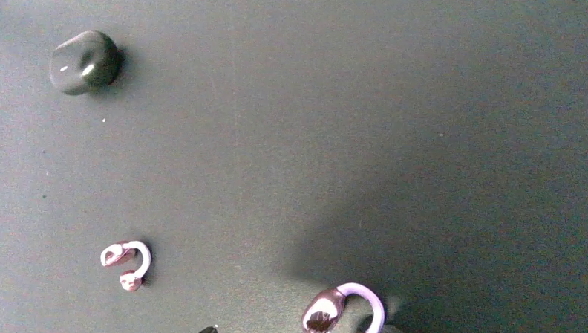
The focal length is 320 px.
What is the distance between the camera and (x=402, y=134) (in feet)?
0.373

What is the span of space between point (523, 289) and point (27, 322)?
1.125ft

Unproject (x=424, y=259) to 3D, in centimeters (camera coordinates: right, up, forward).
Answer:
(4.3, -3.1, 10.6)

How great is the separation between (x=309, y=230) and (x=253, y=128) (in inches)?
2.14

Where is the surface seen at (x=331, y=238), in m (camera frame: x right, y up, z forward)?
(0.014, -0.028, 0.124)

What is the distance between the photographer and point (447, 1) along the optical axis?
110 millimetres

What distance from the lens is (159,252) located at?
0.587 ft

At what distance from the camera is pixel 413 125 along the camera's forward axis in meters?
0.112

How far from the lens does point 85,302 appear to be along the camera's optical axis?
215 millimetres

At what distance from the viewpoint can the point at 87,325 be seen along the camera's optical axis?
21.2 cm

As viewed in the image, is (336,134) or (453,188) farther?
(336,134)

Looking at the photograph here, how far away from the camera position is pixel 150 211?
187 millimetres

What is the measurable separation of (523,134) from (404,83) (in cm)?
4.0

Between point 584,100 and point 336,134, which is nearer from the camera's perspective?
point 584,100

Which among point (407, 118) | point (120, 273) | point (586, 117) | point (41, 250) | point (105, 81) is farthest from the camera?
point (41, 250)

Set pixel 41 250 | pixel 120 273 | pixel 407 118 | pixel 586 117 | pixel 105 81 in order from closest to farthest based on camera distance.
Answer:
pixel 586 117 < pixel 407 118 < pixel 120 273 < pixel 105 81 < pixel 41 250

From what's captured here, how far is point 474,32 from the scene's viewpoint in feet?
0.344

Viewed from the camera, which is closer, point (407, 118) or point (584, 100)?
point (584, 100)

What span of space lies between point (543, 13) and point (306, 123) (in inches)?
3.34

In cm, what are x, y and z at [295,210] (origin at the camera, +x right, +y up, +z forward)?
(0.1, -1.8, 13.4)

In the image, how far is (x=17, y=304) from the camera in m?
0.275

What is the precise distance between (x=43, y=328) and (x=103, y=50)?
0.216 m
